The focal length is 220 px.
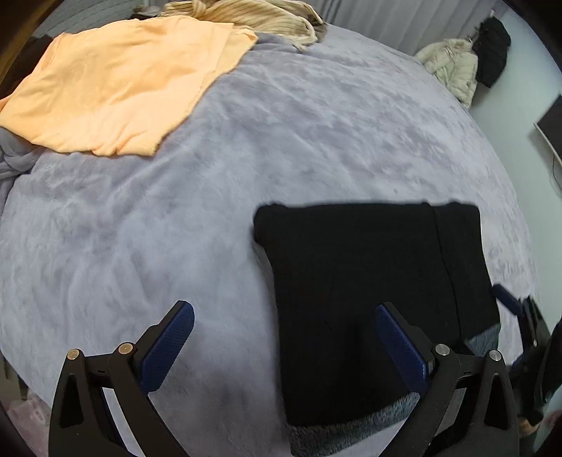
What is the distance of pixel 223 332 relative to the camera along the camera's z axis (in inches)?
6.27

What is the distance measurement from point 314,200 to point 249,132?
13.0 cm

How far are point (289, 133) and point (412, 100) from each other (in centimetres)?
43.1

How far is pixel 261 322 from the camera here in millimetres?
169

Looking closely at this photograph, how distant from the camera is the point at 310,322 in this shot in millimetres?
147

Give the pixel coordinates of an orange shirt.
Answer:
(116,84)

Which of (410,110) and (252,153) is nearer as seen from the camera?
(252,153)

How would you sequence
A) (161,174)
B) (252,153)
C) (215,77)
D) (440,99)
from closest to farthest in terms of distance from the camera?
(161,174)
(252,153)
(215,77)
(440,99)

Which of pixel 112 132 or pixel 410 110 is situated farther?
pixel 410 110

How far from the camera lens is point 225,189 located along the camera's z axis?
0.723ft

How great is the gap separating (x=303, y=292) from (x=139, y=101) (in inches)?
15.56

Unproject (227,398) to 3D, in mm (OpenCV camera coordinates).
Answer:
(-44, 129, 136)

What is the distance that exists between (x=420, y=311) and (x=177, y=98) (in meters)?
0.438

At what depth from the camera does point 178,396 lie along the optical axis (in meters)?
0.128

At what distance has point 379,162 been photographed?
0.936 feet

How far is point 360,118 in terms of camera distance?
1.079 feet

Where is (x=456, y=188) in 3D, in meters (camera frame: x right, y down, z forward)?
(0.331, -0.096, 0.305)

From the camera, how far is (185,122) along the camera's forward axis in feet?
0.827
